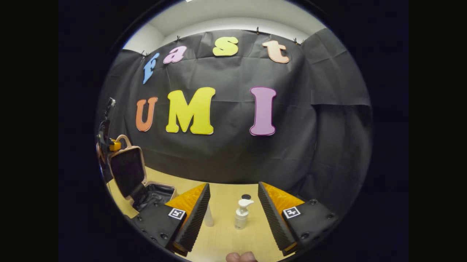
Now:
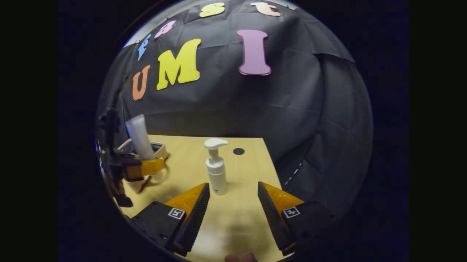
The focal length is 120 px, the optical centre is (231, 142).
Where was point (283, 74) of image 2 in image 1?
[284, 130]
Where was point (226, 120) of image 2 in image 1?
[233, 171]
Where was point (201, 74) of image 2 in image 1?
[215, 129]
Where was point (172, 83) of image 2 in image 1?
[184, 130]
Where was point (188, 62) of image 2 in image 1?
[202, 114]
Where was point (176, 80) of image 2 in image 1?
[188, 129]
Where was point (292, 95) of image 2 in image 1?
[290, 147]
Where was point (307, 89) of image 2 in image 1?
[303, 140]
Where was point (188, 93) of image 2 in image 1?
[201, 145]
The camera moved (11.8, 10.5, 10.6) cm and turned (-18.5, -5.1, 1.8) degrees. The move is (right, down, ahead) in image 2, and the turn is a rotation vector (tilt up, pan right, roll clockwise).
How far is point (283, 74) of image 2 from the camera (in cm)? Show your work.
Match in image 1: (284, 130)
Lens distortion: too large to triangulate
Depth ≈ 53.8 cm
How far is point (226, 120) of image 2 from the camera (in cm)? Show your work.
Match in image 1: (233, 171)
Lens distortion: too large to triangulate
Depth ≈ 70.6 cm
